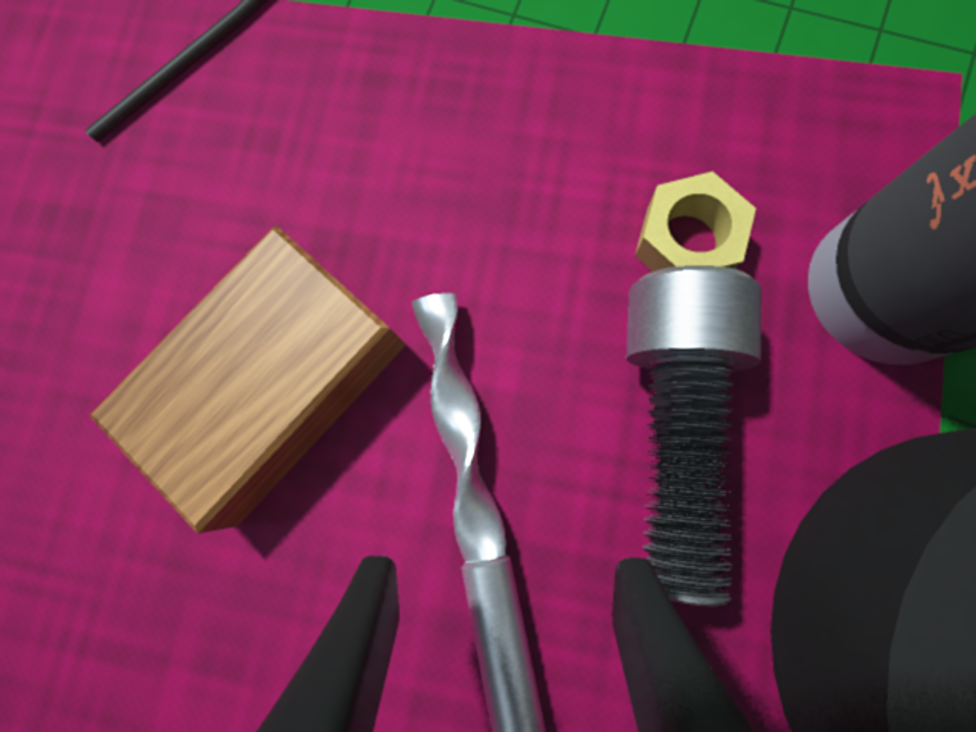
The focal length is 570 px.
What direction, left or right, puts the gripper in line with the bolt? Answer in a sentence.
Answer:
For alignment with the bolt, the direction of travel is right.
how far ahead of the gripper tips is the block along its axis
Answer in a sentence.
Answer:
Only counting the approach direction, the block is forward of the fingertip plane by 1.6 inches.
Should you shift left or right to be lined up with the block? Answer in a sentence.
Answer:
Relative to the end effector, the block falls on the left.
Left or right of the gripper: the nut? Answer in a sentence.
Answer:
To grasp the nut, the jaws have to slide right.
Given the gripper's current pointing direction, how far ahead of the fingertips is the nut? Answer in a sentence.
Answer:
Along where the gripper points, the separation between its tips and the nut is 2.9 inches.
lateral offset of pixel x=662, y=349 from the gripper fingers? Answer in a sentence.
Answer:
The left/right gap between the gripper fingers and pixel x=662, y=349 measures 1.4 inches to the right.
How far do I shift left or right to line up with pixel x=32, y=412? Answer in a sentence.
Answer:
The horizontal offset in the image from the tool tip to pixel x=32, y=412 is 5.5 inches to the left.
